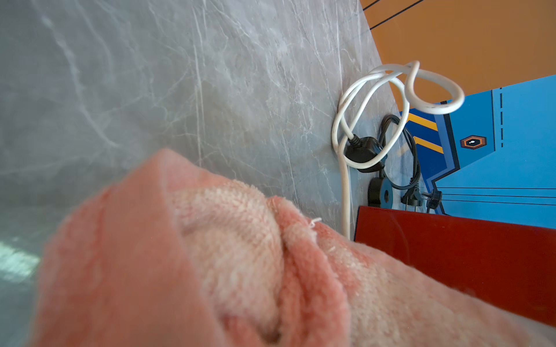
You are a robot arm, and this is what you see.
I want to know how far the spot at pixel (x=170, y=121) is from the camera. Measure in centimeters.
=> 13 centimeters
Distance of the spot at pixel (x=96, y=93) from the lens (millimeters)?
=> 103 millimeters
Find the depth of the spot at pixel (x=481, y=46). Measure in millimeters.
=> 328 millimeters
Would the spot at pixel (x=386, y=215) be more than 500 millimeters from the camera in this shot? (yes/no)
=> no
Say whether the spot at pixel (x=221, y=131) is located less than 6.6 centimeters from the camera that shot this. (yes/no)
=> no
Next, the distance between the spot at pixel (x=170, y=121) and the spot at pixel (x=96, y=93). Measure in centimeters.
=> 4 centimeters
